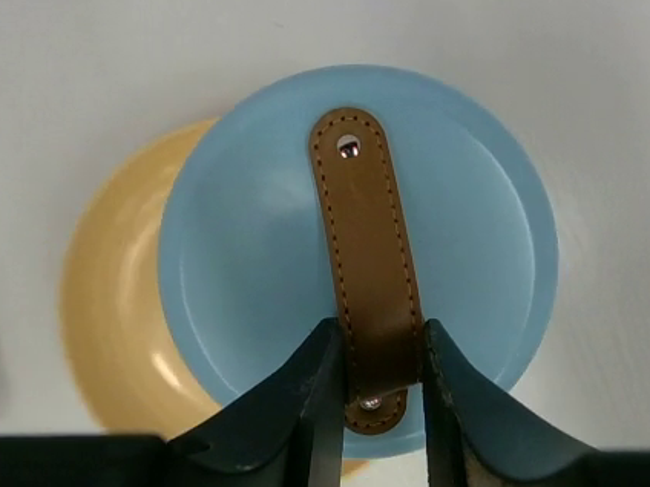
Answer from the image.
Between the spot at pixel <601, 11> and the blue lid located at <477, 241>, the greater distance from the camera belongs to the spot at pixel <601, 11>.
In terms of distance to the camera, between the spot at pixel <126, 282> and the spot at pixel <350, 196> the larger belongs to the spot at pixel <126, 282>.
Looking through the camera, the spot at pixel <382, 288> is about 13.8 cm away.
The Euclidean distance from the blue lid located at <477, 241> to the spot at pixel <126, 282> measures 23.4 cm.
Looking through the camera, the spot at pixel <359, 192> is about 13.9 cm away.
The nearer to the camera, of the spot at pixel <426, 360> and the spot at pixel <129, 210>, is the spot at pixel <426, 360>.
The direct distance between the spot at pixel <359, 192> and the spot at pixel <601, 11> works out to 25.7 cm.
